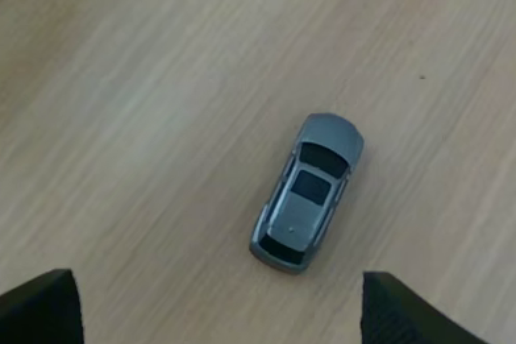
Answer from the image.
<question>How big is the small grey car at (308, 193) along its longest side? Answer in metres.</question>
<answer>Probably 0.066 m.</answer>
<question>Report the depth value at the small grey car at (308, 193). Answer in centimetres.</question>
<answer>Depth: 19.5 cm.</answer>
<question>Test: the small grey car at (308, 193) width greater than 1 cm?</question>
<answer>yes</answer>
